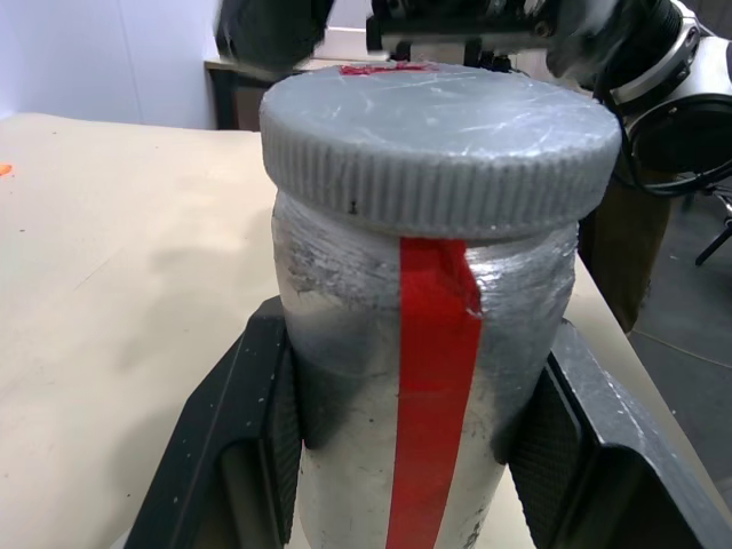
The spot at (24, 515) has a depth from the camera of 19.1cm.
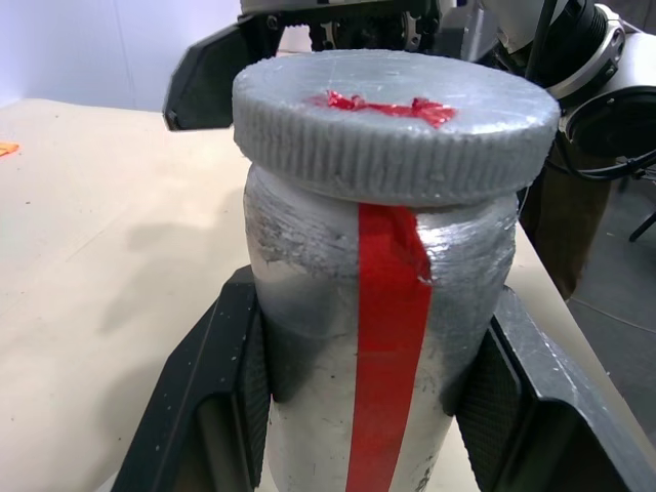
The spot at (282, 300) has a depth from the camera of 6.3cm.
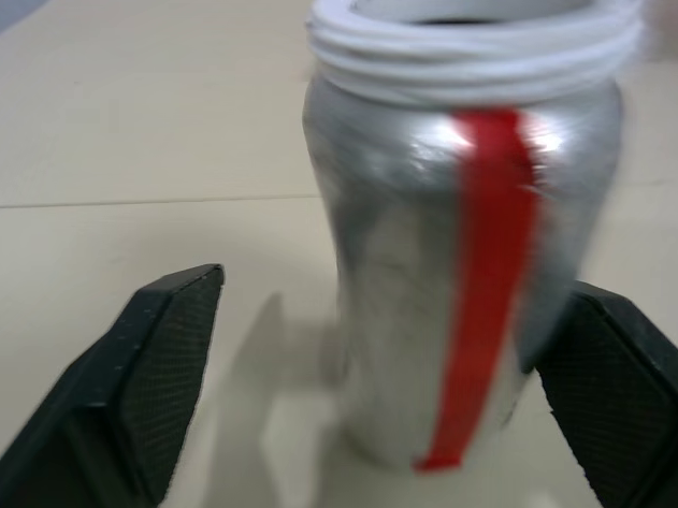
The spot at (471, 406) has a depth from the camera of 7.4cm.
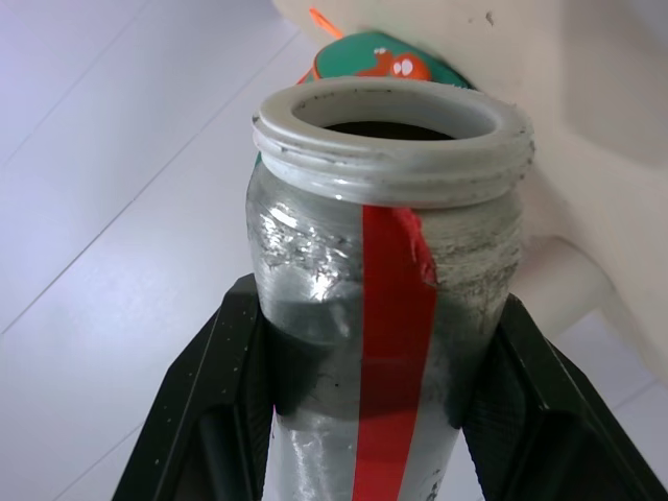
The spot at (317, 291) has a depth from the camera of 6.2cm.
